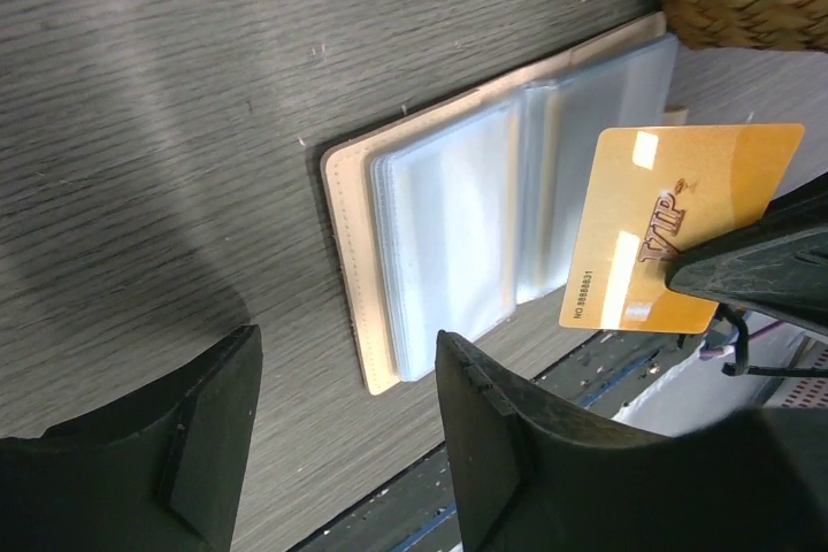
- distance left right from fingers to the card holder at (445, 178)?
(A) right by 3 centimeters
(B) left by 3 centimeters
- A
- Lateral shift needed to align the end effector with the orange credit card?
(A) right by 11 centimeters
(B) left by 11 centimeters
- A
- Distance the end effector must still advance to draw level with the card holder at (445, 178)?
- 4 centimeters
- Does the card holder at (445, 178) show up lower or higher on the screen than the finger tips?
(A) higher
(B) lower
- A
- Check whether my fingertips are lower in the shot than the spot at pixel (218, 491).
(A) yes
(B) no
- B
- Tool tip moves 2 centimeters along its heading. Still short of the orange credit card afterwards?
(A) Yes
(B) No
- A
